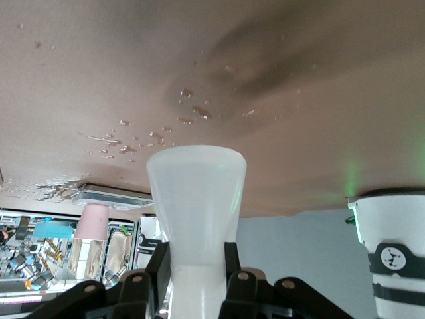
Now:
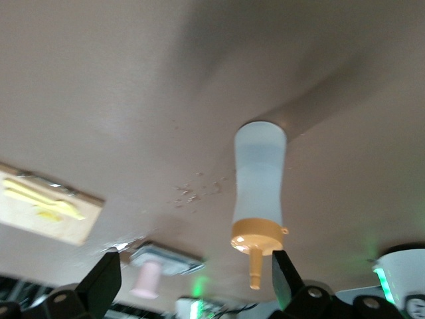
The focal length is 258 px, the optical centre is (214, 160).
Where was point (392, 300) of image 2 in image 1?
[361, 241]
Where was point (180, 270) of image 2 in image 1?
[132, 207]
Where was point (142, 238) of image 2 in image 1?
[77, 181]
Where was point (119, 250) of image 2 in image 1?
[54, 188]
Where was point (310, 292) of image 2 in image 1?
on the gripper
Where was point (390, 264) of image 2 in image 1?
[368, 208]
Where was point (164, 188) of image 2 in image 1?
[76, 138]
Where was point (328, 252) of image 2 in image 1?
[300, 191]
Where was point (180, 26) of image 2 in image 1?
out of view
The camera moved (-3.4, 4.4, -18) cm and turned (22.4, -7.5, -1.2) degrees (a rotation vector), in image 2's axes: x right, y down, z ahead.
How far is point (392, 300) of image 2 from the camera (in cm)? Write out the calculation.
In image 1: (361, 241)
Lens distortion: small
Corrected for the turn = (361, 241) rotated by (-22.4, 7.5, 1.2) degrees = (455, 399)
Parallax in y = 399 − 300 = 99 px
Pixels from centre = 399 − 160 = 239 px
Depth = (focal length × move down − pixels from centre × move ahead) ÷ parallax = (258 × 4.4 − 239 × (-18)) ÷ 99 = (1135.2 − (-4302)) ÷ 99 = 5437.2 ÷ 99 = 54.9 cm
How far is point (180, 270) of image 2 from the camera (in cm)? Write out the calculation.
In image 1: (132, 207)
Lens distortion: small
Corrected for the turn = (132, 207) rotated by (-22.4, 7.5, 1.2) degrees = (156, 320)
Parallax in y = 320 − 270 = 50 px
Pixels from centre = 320 − 160 = 160 px
Depth = (focal length × move down − pixels from centre × move ahead) ÷ parallax = (258 × 4.4 − 160 × (-18)) ÷ 50 = (1135.2 − (-2880)) ÷ 50 = 4015.2 ÷ 50 = 80.3 cm
